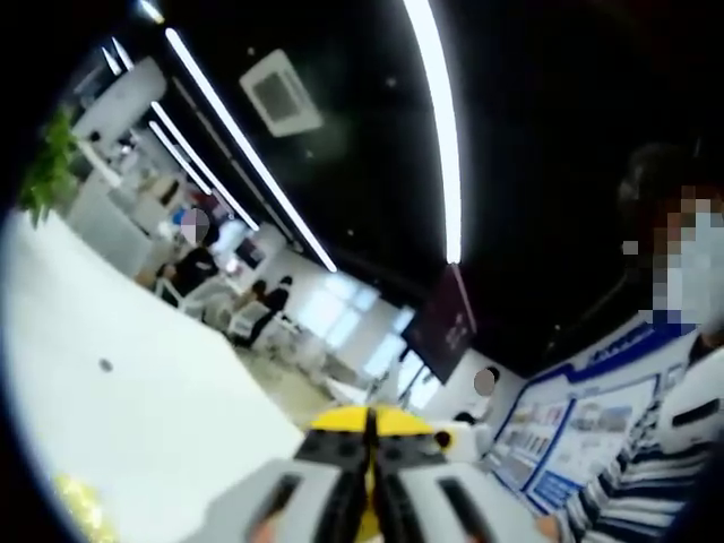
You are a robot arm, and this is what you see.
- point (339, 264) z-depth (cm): 563.0
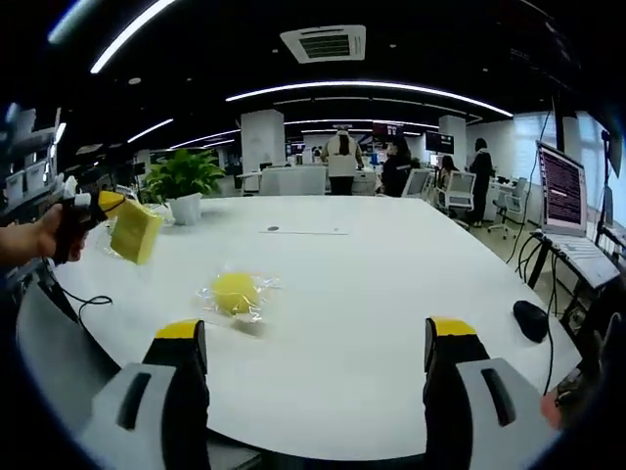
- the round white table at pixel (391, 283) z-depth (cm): 36.7
